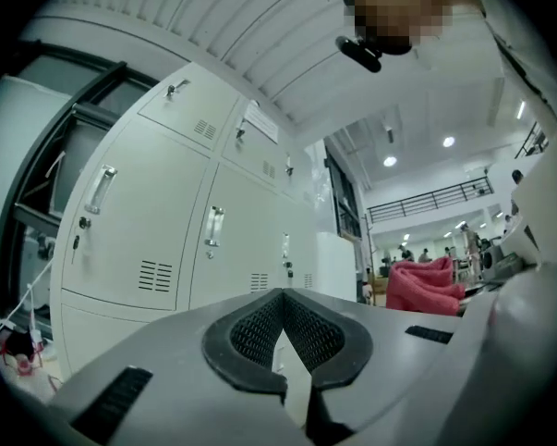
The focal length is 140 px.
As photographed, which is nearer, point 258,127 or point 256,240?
point 256,240

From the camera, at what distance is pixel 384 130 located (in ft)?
9.77

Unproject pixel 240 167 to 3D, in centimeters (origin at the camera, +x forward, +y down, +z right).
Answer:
(47.8, -20.4, -13.8)

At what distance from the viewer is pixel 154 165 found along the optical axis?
0.883ft

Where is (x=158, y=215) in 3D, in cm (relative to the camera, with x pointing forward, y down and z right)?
(26.7, -1.8, -28.1)

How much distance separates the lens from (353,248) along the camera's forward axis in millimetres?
1053

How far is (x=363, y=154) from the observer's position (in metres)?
3.85

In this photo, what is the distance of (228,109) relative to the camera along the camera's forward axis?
0.48 meters

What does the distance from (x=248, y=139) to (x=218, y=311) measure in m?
0.63

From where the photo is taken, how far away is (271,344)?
83mm

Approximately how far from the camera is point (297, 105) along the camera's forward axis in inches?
56.88

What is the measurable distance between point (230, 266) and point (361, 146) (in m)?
4.90

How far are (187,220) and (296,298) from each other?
33.9 cm

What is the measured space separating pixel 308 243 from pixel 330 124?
153.8 cm

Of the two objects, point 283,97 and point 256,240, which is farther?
point 283,97

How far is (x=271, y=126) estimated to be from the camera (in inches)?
26.51

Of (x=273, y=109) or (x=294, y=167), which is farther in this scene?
(x=273, y=109)

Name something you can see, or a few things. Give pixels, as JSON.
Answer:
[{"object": "cloth", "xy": [428, 285]}]
